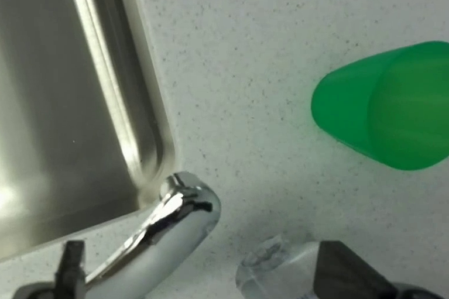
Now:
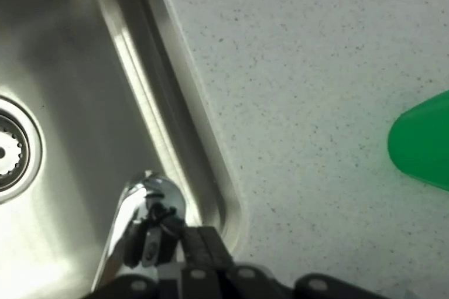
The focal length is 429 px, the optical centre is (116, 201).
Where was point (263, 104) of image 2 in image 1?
[205, 53]
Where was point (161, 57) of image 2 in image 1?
out of view
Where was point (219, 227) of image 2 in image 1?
[156, 166]
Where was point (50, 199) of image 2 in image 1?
out of view
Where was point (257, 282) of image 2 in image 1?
on the gripper
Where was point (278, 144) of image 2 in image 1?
[215, 94]
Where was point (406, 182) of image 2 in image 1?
[322, 138]
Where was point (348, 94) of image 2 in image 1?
[283, 50]
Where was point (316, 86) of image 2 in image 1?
[256, 40]
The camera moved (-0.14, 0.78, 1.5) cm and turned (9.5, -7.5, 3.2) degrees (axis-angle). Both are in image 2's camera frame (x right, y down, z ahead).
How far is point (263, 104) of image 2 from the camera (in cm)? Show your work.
Same point in image 1: (205, 53)
Lens distortion: small
Without the rotation = (205, 53) rotated by (-9.5, 7.5, -3.2) degrees = (254, 119)
Parallax in y = 119 - 104 = 15 px
Pixels from centre = 119 - 201 = -82 px
Depth = (focal length * move down - pixels from centre * move ahead) / parallax = (429 * 0.78 - (-82) * 1.5) / 15 = (334.62 - (-123)) / 15 = 457.62 / 15 = 30.5 cm
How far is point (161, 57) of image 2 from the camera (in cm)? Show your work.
Same point in image 1: out of view, so can't triangulate
Depth by eye: about 40.6 cm
